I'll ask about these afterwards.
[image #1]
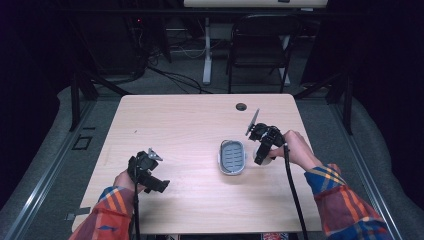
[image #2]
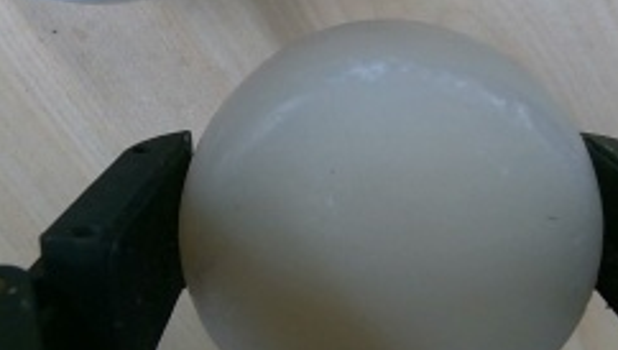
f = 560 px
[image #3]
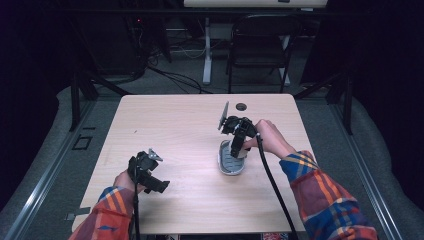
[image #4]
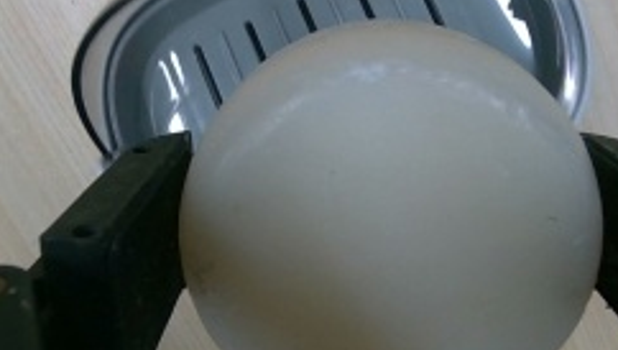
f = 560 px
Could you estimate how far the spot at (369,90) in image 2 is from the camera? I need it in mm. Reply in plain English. The spot at (369,90) in image 2 lies at roughly 72 millimetres from the camera.
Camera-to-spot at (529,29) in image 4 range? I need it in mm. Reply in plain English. The spot at (529,29) in image 4 is at a depth of 178 millimetres.
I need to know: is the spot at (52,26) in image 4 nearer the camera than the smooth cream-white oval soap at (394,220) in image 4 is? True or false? false
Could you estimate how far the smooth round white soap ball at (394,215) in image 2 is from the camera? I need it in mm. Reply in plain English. From where the picture was taken, the smooth round white soap ball at (394,215) in image 2 is about 77 millimetres away.
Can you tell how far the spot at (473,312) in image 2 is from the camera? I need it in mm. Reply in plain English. The camera sees the spot at (473,312) in image 2 at a depth of 81 millimetres.
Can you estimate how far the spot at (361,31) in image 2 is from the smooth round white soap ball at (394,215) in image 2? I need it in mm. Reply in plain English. The distance of the smooth round white soap ball at (394,215) in image 2 from the spot at (361,31) in image 2 is about 26 millimetres.
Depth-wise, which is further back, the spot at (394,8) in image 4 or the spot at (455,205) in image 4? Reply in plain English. Between the spot at (394,8) in image 4 and the spot at (455,205) in image 4, the more distant from the lens is the spot at (394,8) in image 4.
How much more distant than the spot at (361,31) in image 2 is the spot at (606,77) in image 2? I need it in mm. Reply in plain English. Behind the spot at (361,31) in image 2, at a greater camera distance, sits the spot at (606,77) in image 2, by 93 millimetres.
